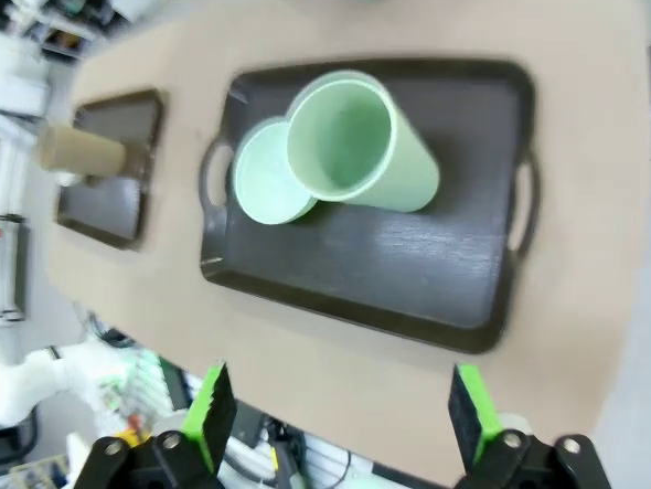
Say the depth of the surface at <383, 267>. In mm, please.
416 millimeters.

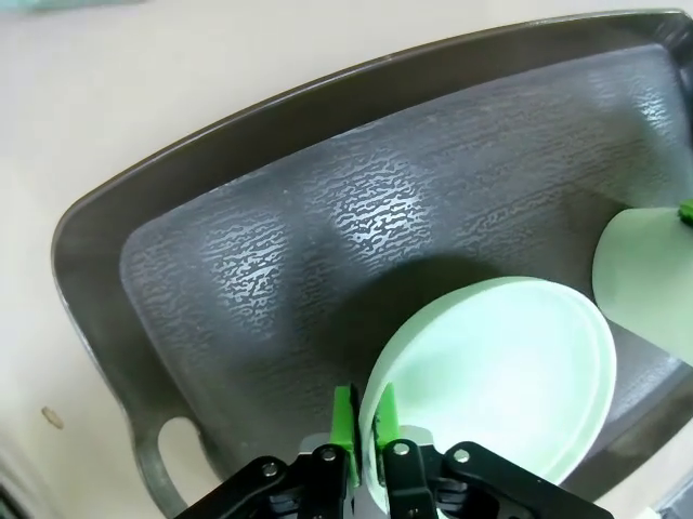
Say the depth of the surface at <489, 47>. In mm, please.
154 millimeters.

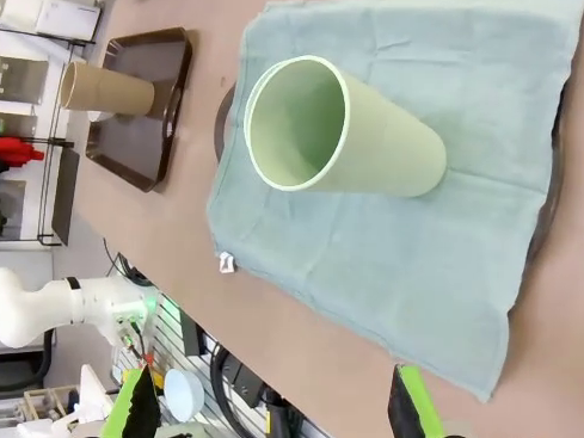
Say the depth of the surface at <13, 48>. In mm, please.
3223 millimeters.

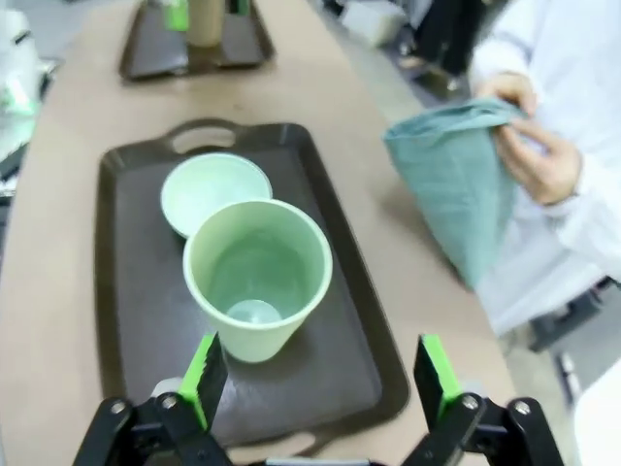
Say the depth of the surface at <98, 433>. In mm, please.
74 millimeters.

